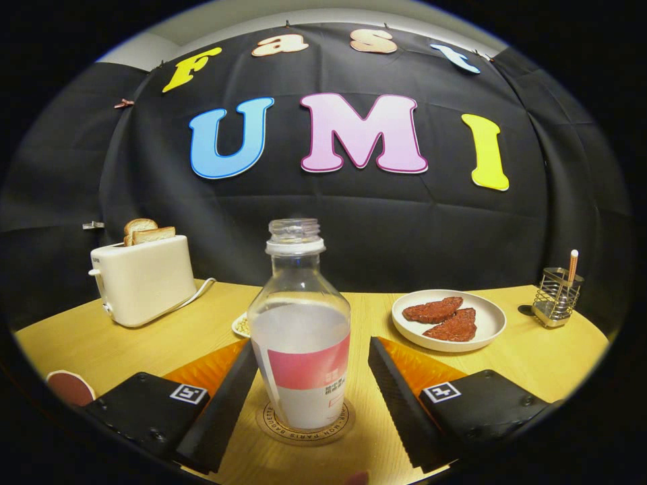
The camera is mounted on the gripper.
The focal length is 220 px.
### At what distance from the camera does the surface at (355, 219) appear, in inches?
It's roughly 23.0 inches from the lens.

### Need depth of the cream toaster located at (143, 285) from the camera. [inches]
Depth: 11.4 inches.

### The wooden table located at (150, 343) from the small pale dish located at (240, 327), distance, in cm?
roughly 16.9 centimeters

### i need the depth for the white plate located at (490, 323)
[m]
Its depth is about 0.254 meters.

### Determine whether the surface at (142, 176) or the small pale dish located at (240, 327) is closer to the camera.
Looks like the small pale dish located at (240, 327).

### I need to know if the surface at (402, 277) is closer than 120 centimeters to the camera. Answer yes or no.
yes

